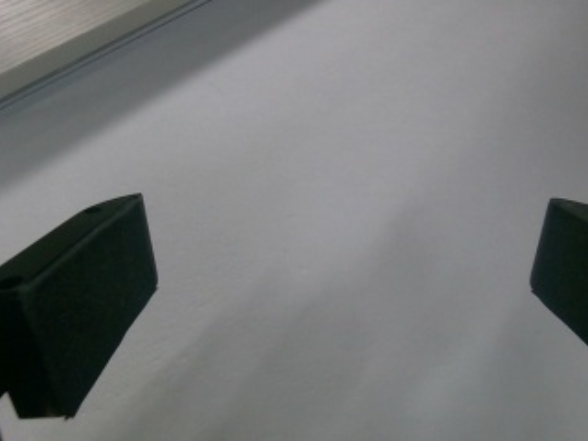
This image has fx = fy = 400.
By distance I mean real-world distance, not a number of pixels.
straight-line distance point (x=463, y=52) to point (x=221, y=151):
13.5 centimetres
true distance point (x=414, y=225) to point (x=522, y=171):
5.7 centimetres
real distance point (x=436, y=285) to point (x=298, y=212):
5.7 centimetres
